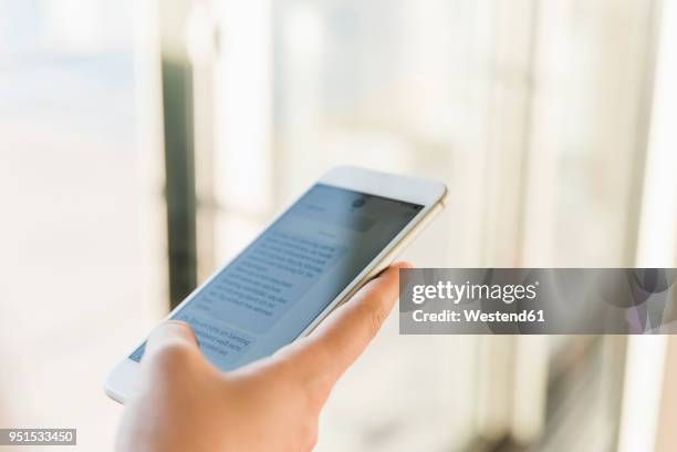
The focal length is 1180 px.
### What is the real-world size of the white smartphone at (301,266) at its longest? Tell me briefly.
Roughly 13.0 cm.

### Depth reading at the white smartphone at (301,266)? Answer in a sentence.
It's roughly 39.2 cm from the lens.

